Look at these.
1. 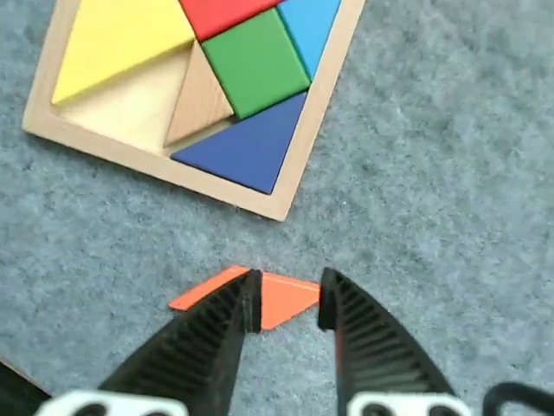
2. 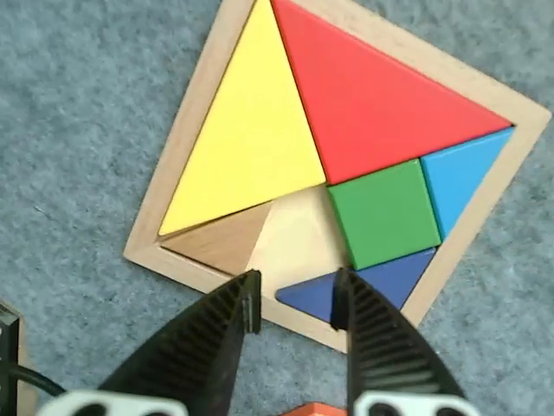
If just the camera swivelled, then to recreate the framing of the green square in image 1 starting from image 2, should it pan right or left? Right.
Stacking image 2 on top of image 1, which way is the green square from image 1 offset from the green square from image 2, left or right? Left.
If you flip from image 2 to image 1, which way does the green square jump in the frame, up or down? Up.
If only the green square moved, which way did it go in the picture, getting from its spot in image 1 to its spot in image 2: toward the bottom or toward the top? Toward the bottom.
